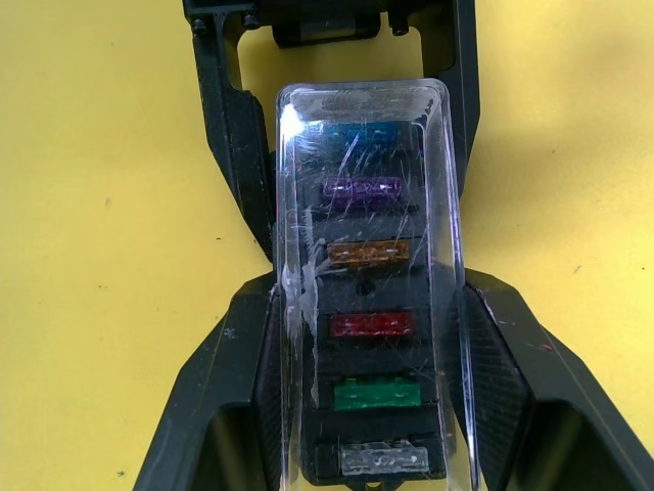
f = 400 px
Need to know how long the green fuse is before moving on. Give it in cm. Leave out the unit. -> 1.8
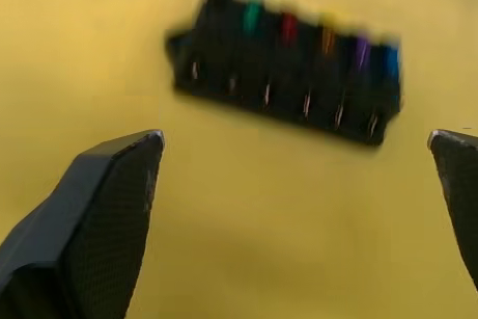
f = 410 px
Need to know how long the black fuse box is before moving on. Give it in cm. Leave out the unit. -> 12.1
